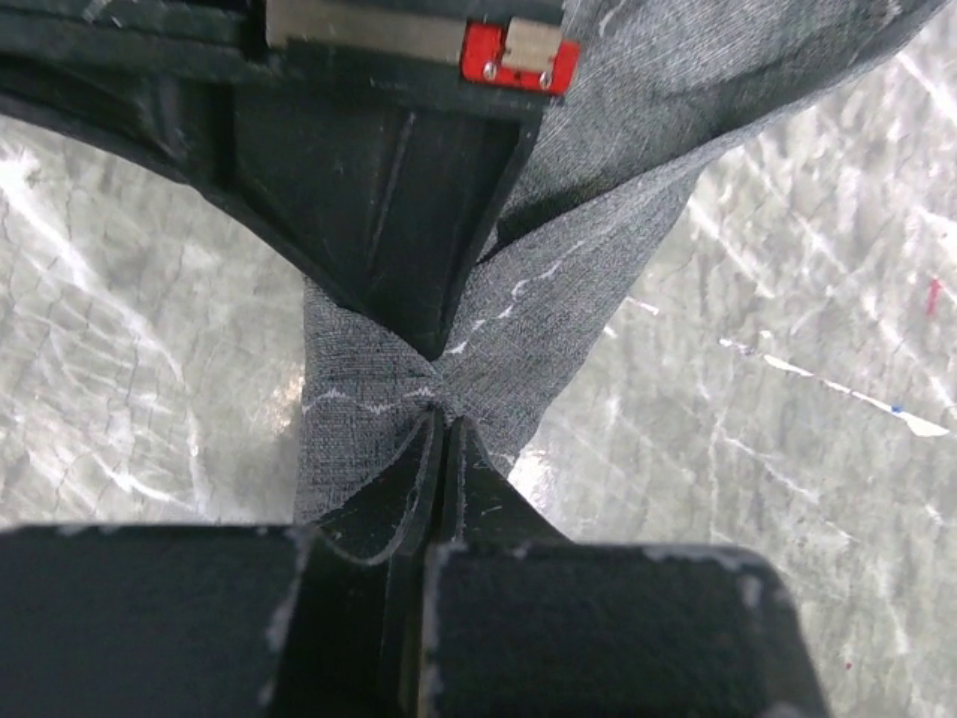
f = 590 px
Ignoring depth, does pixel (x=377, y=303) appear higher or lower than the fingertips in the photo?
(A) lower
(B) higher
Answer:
B
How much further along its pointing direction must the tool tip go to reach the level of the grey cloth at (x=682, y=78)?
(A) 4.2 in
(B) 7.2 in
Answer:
A
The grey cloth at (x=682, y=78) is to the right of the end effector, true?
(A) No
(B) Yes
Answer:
B
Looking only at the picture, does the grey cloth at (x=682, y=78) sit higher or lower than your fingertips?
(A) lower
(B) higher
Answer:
B
